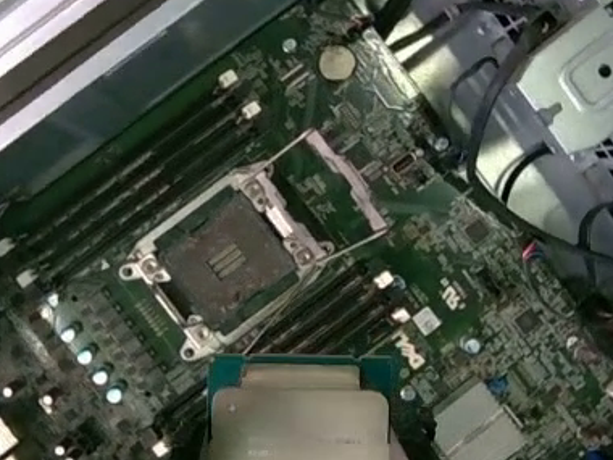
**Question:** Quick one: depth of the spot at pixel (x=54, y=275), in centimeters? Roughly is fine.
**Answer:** ~34 centimeters

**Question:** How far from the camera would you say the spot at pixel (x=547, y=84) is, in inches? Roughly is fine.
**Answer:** ~11 inches

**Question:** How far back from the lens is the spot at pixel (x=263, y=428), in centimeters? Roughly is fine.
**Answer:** ~16 centimeters

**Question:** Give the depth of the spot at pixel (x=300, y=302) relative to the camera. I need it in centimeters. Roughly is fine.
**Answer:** ~36 centimeters

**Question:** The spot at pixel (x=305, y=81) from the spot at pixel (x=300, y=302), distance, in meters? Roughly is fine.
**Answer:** ~0.12 meters

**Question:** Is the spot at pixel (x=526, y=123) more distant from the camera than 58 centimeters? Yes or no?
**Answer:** No

